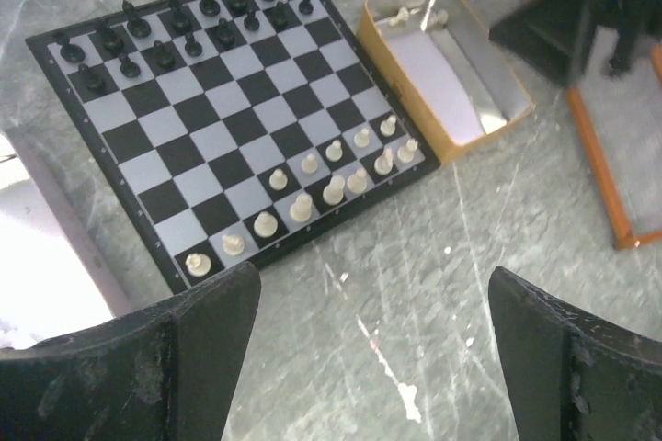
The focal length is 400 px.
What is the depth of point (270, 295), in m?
0.362
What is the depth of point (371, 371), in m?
0.368
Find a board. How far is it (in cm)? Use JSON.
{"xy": [220, 138], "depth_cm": 37.0}
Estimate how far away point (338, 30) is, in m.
0.434
